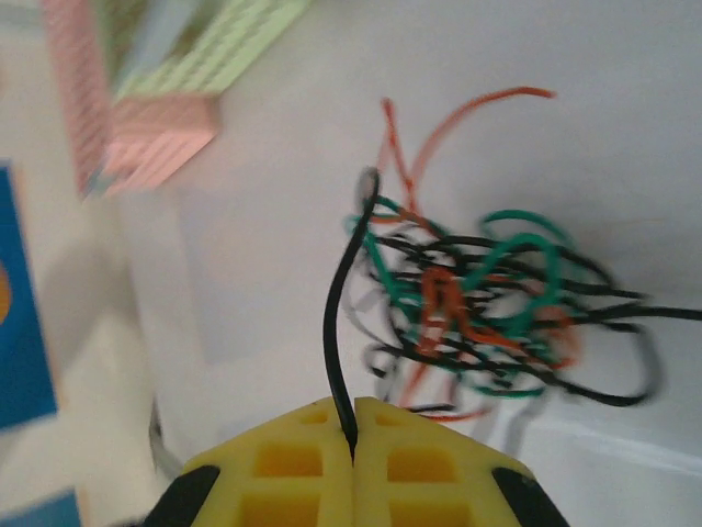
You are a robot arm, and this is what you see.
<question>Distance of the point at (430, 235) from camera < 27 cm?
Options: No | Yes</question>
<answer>Yes</answer>
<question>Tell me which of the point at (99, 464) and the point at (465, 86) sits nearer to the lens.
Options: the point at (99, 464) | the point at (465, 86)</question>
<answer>the point at (465, 86)</answer>
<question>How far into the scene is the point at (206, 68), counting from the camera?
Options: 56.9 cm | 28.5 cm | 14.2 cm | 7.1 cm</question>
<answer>28.5 cm</answer>
